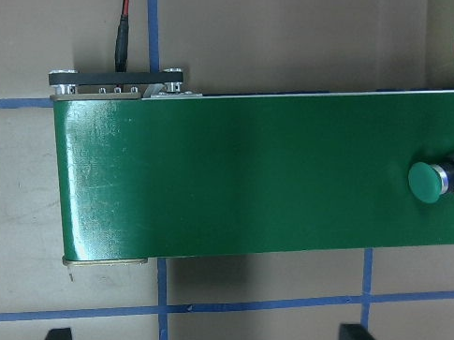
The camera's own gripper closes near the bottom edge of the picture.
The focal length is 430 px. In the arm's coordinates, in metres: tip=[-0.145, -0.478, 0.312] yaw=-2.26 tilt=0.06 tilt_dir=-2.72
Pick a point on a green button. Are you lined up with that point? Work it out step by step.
Green button: at (424, 178)
Spot straight below the gripper: (168, 204)
Error right in the picture: about 0.238 m
Error up in the picture: about 0.018 m
Picture right, in the arm's axes = (cos(yaw), sin(yaw)) = (cos(-2.26), sin(-2.26)) = (-0.636, -0.772)
Picture up, in the arm's axes = (-sin(yaw), cos(yaw)) = (0.772, -0.636)
Move = error right * picture right + error up * picture up = 0.238 * (-0.636, -0.772) + 0.018 * (0.772, -0.636) = (-0.137, -0.195) m
New position = tip + move = (-0.145, -0.478) + (-0.137, -0.195) = (-0.282, -0.673) m
Length of the move = sqrt((-0.137)^2 + (-0.195)^2) = 0.238 m
Lined up (within 0.02 m)? 0.238 >= 0.02, so no
